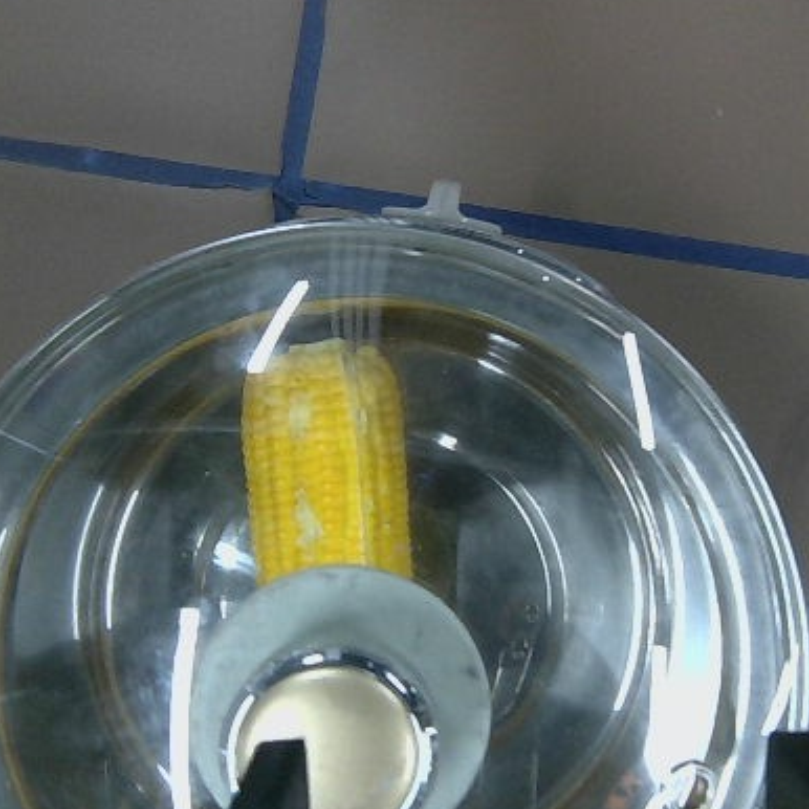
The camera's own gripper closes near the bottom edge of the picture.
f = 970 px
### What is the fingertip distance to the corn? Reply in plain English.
The gap between the jaw tips and the corn is about 14.8 centimetres.

